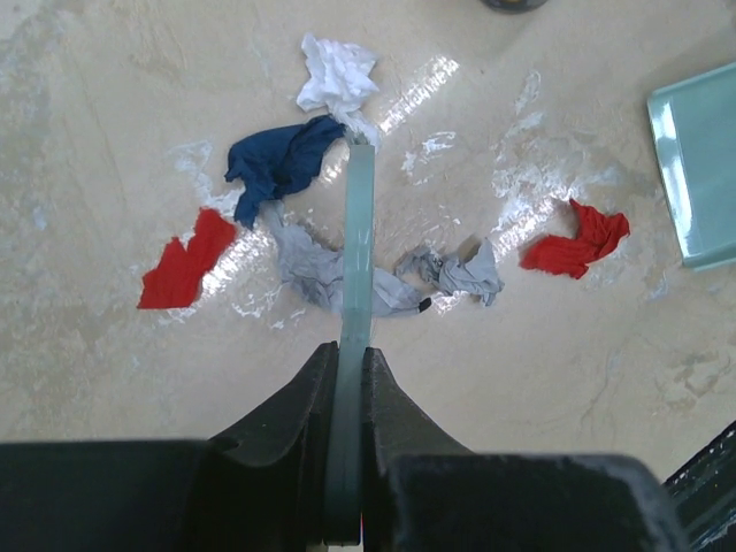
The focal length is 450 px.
the surface at (x=700, y=368) depth from viewpoint	37.0cm
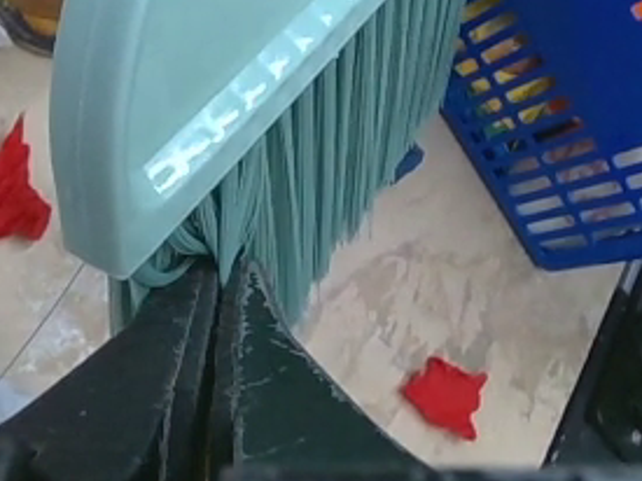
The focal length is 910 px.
the surface at (x=187, y=456) depth from viewpoint	7.5cm
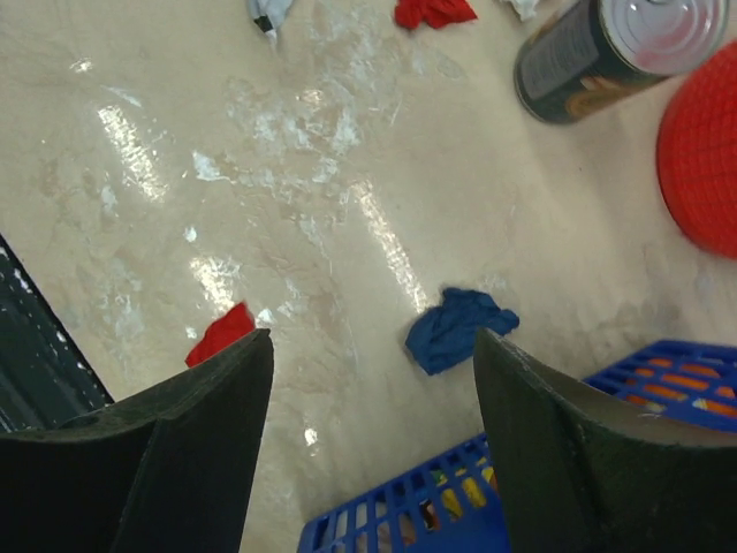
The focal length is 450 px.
the surface at (x=223, y=361) depth from viewpoint	11.0cm
